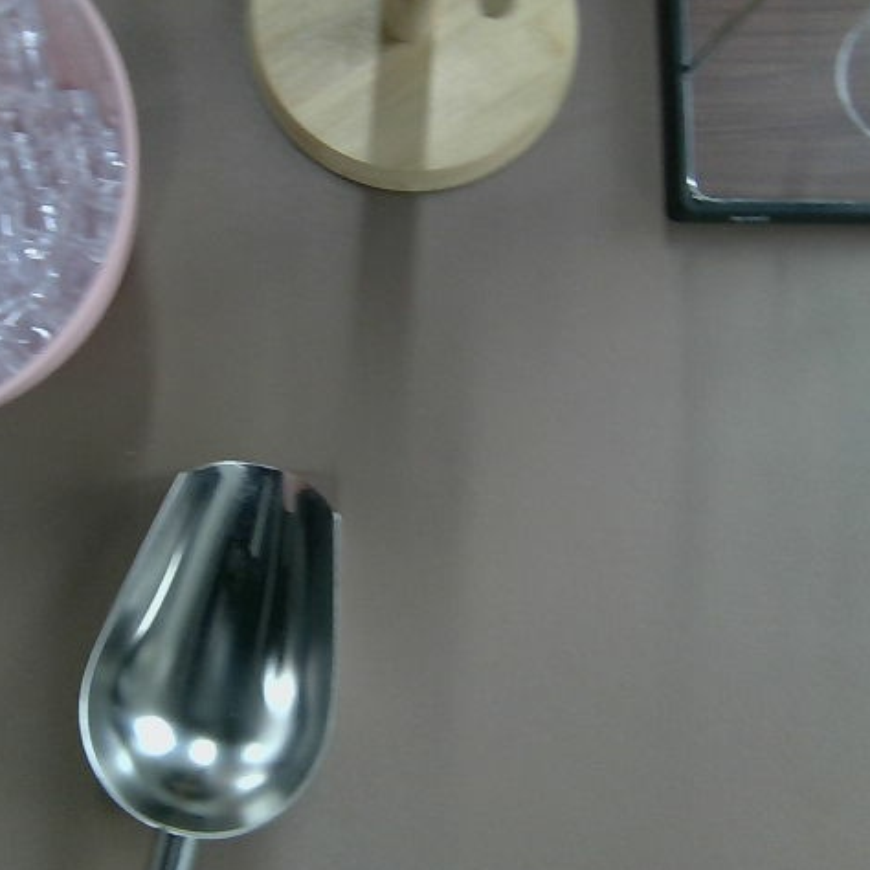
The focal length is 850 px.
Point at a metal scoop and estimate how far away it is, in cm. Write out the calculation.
Location: (208, 676)
Opposite edges: (201, 837), (214, 465)
Span in the image = √((214 − 201)² + (837 − 465)²) = 372 px
True span ≈ 14.6 cm
Distance from the camera = focal length × true span ÷ span in the image = 850 × 14.6 ÷ 372 = 33.4 cm
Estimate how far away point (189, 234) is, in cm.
39.5
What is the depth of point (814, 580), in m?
0.368
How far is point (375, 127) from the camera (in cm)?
38.3
